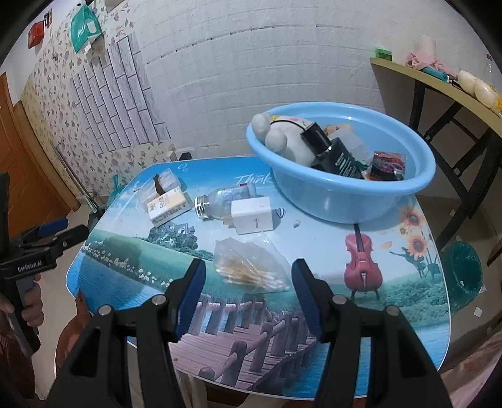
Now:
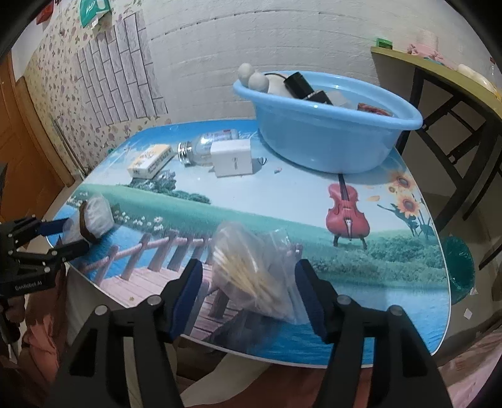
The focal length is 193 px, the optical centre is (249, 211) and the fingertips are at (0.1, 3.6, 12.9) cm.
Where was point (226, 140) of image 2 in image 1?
[244, 197]
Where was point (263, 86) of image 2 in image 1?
[281, 146]
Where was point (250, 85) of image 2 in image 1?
[268, 144]
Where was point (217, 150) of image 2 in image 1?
[237, 212]
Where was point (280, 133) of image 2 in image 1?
[298, 189]
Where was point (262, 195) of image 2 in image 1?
[285, 254]
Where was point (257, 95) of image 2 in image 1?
[276, 159]
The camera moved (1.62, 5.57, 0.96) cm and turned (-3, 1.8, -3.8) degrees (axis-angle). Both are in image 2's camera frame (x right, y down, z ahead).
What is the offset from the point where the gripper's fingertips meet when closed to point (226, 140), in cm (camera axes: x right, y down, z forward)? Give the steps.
In image 1: (244, 197)
Lens distortion: too large to triangulate
Depth ≈ 22.5 cm
Right of the camera ≈ -2.8 cm
Down from the camera ≈ -8.8 cm
Offset = (right, down, depth) − fingertips = (-2.8, -8.8, 22.5) − (0.1, 3.6, 12.9) = (-2.9, -12.4, 9.6) cm
Between the fingers? no
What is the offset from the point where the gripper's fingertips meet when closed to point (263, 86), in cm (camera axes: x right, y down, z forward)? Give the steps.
In image 1: (281, 146)
Lens distortion: too large to triangulate
Depth ≈ 16.5 cm
Right of the camera ≈ 1.5 cm
Down from the camera ≈ -12.7 cm
Offset = (right, down, depth) − fingertips = (1.5, -12.7, 16.5) − (0.1, 3.6, 12.9) = (1.4, -16.3, 3.6) cm
Between the fingers? no
